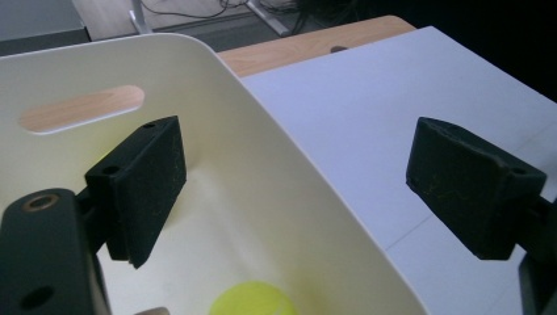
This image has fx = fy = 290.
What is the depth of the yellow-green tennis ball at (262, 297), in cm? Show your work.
Actual span ≈ 5.6 cm
Edges: (218, 297), (287, 297)
Span in pixels = 287 − 218 = 69 px
Distance = focal length × actual span / span in pixels = 290 × 5.6 / 69 = 23.5 cm
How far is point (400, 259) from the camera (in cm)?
28.1
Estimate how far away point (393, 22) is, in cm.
66.3
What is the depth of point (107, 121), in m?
0.231
